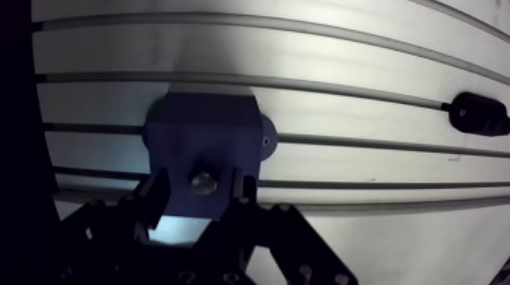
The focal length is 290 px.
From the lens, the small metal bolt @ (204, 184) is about 185mm away.
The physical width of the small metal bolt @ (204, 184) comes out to 16mm.
